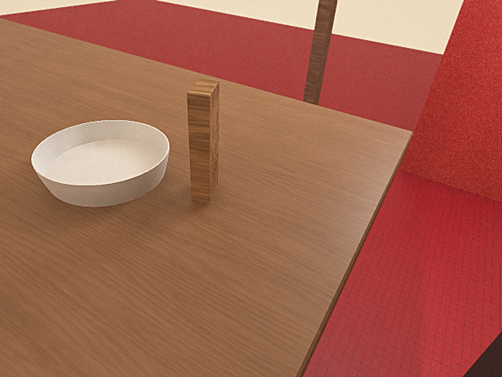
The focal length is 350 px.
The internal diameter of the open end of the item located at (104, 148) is 5.1 in.
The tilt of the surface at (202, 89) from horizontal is 0°.
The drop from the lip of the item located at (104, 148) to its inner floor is 0.9 in.
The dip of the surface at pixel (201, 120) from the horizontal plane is 90°.
